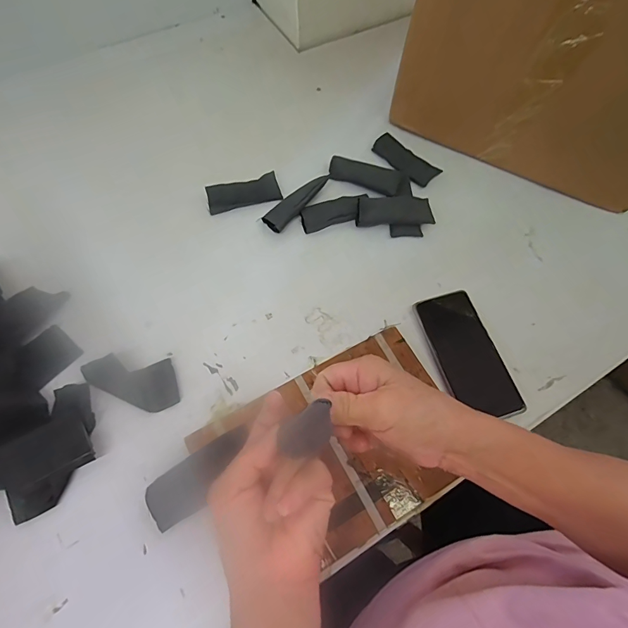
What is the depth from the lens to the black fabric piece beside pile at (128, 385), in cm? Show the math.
Edge pixels: (85, 379), (178, 386)
Real size across the line of sight ≈ 10.5 cm
Size in the image = √((178 - 85)² + (386 - 379)²) = 93 px
Focal length ≈ 390 px
Distance from the camera = focal length × real size / size in the image = 390 × 10.5 / 93 = 44.0 cm
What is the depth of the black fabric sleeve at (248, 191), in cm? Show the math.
Edge pixels: (207, 201), (278, 185)
Real size across the line of sight ≈ 10.2 cm
Size in the image = √((278 - 207)² + (201 - 185)²) = 73 px
Distance from the camera = focal length × real size / size in the image = 390 × 10.2 / 73 = 54.5 cm
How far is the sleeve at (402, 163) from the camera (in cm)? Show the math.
Edge pixels: (375, 140), (432, 179)
Real size across the line of sight ≈ 10.4 cm
Size in the image = √((432 - 375)² + (179 - 140)²) = 69 px
Distance from the camera = focal length × real size / size in the image = 390 × 10.4 / 69 = 58.8 cm
